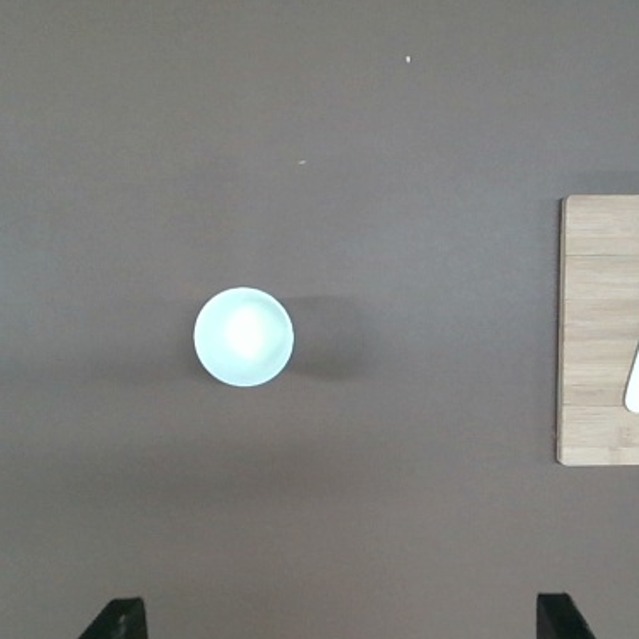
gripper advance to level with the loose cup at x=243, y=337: 353 millimeters
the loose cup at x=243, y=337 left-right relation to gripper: left
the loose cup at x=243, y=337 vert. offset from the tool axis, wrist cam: up 42 millimeters
